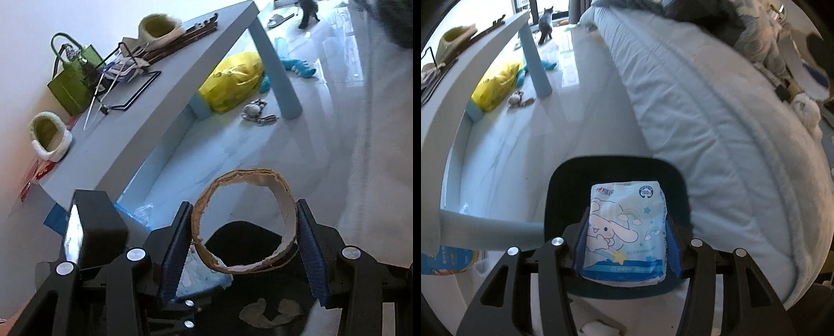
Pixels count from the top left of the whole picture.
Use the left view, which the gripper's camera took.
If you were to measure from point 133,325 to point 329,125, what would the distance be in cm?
86.1

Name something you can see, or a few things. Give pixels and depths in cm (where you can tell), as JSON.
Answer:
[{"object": "yellow plastic bag", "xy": [234, 80], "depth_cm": 105.8}, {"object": "green box-shaped handbag", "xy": [74, 80], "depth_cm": 66.2}, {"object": "long light-blue bench", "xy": [179, 93], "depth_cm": 45.1}, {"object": "brown cardboard tape ring", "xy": [244, 220]}]

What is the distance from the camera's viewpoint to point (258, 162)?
85.0 centimetres

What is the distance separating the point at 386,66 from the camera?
0.235 meters

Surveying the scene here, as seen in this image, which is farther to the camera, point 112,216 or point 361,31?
point 361,31

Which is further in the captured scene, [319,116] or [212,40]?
[319,116]

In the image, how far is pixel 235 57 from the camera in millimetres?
1123

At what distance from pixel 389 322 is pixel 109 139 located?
47.3 centimetres

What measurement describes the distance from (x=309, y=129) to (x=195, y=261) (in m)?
0.703

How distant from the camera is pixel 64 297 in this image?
5.9cm

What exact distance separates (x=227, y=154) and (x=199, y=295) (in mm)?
760

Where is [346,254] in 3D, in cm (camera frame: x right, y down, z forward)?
(4.5, 3.0, 7.1)

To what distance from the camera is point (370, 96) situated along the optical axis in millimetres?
242

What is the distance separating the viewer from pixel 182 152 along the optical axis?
1.115m

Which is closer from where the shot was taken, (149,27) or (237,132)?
(149,27)

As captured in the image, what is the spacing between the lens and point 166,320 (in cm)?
17.3

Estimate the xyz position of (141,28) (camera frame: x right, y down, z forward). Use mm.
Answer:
(-191, -376, 605)

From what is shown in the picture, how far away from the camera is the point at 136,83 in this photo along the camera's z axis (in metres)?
0.566
